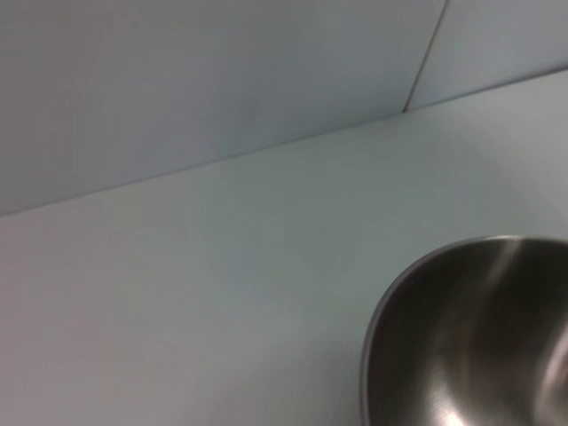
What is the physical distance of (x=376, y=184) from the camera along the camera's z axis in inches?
17.31

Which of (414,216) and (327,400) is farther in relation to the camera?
(414,216)

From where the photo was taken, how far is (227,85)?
0.379 meters

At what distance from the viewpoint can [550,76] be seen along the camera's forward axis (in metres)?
0.658

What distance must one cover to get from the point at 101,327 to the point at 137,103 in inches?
5.53

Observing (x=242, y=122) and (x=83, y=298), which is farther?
(x=242, y=122)

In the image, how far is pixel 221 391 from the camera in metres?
0.283

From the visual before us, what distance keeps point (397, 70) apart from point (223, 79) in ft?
0.601

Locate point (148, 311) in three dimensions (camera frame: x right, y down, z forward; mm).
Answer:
(-74, 56, 312)

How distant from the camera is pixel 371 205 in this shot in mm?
418

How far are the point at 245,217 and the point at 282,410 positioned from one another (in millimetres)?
145

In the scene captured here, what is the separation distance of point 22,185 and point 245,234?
0.470ft

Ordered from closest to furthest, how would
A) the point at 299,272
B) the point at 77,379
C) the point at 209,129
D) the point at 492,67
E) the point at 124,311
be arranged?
1. the point at 77,379
2. the point at 124,311
3. the point at 299,272
4. the point at 209,129
5. the point at 492,67

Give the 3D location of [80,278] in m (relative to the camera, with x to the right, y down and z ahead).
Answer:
(-0.117, 0.037, 0.321)

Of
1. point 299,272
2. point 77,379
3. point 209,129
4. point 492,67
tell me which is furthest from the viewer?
point 492,67

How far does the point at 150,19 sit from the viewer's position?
312 mm

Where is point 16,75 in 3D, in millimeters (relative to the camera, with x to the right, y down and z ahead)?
(-139, -74, 290)

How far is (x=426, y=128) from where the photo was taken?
0.518m

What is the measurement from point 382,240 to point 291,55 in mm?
150

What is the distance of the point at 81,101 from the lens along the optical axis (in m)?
0.322

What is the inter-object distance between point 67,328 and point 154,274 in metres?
0.059

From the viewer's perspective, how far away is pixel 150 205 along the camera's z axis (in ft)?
1.233
